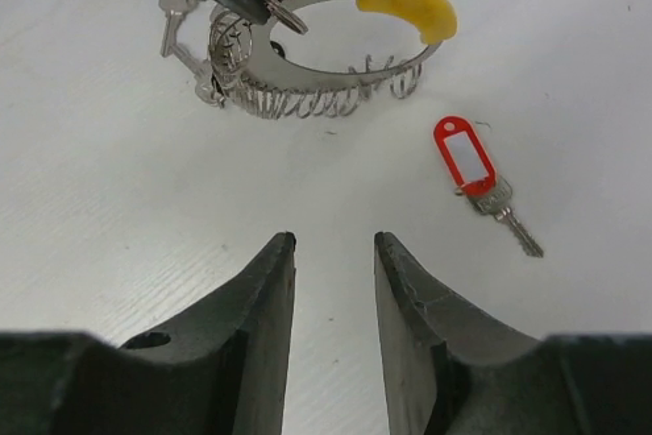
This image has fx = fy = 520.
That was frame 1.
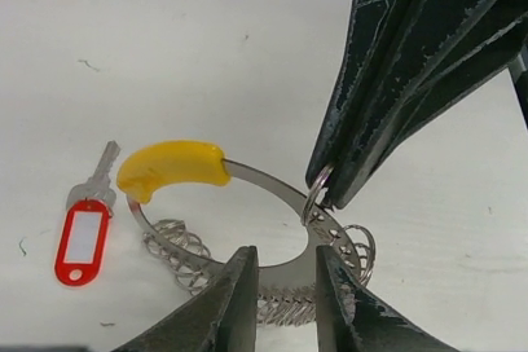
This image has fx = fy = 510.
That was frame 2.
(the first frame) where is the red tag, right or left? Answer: Right
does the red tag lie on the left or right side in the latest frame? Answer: Left
